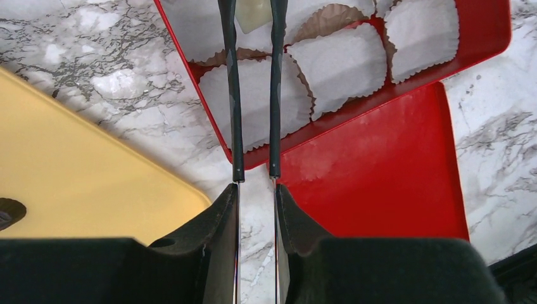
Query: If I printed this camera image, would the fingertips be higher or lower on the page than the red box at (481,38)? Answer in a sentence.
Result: The fingertips are lower in the camera image.
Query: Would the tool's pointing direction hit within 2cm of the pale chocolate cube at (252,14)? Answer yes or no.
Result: no
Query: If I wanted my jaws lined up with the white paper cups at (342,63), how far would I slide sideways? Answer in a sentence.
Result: Measured left/right from the fingertips, the white paper cups at (342,63) sit 7.4cm right.
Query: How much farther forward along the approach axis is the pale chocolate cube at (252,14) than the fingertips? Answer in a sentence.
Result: Projected onto the approach axis, the distance from the fingertips to the pale chocolate cube at (252,14) comes to 14.3cm.
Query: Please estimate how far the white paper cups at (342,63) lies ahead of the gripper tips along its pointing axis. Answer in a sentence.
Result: The axial distance from the jaws to the white paper cups at (342,63) is 14.5cm.
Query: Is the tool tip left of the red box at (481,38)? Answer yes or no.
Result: yes
